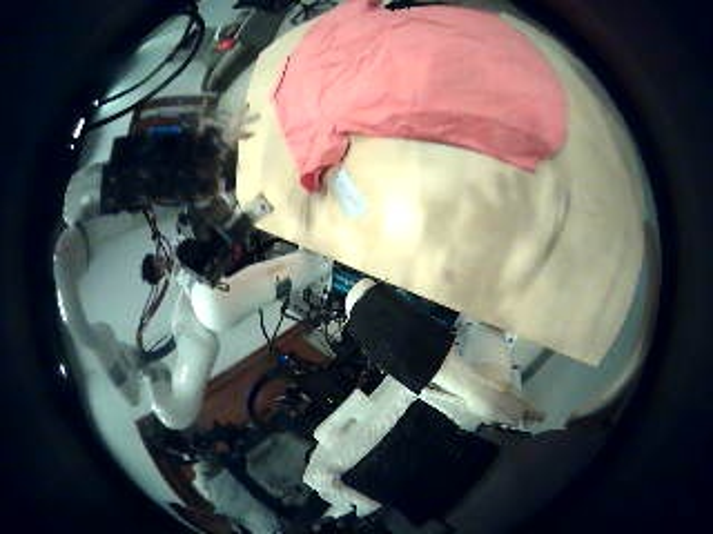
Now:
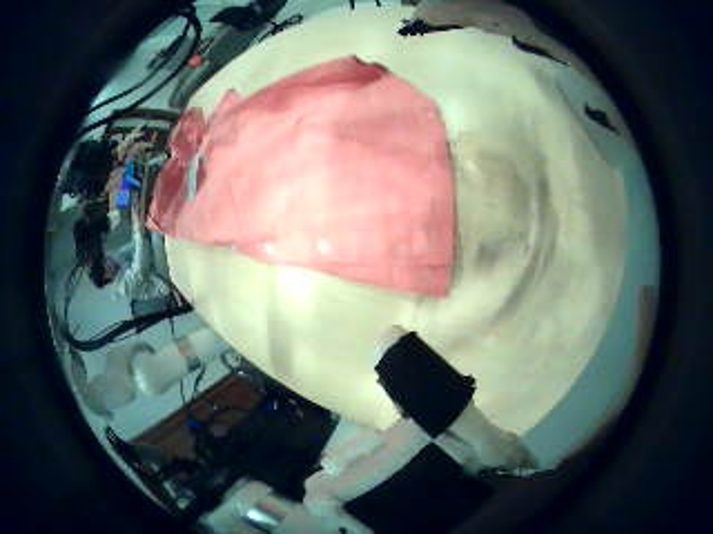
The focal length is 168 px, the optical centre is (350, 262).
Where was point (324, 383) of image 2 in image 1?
[478, 268]
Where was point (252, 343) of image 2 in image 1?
[383, 241]
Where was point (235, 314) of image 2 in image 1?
[363, 210]
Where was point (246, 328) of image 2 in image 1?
[378, 221]
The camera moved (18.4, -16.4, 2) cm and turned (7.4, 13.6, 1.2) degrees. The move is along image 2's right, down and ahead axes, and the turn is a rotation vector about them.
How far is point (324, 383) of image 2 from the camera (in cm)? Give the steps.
Match in image 1: (478, 268)
Lens distortion: too large to triangulate
Estimated depth ≈ 23.8 cm
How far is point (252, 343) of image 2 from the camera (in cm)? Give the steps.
Match in image 1: (383, 241)
Lens distortion: too large to triangulate
Estimated depth ≈ 29.0 cm
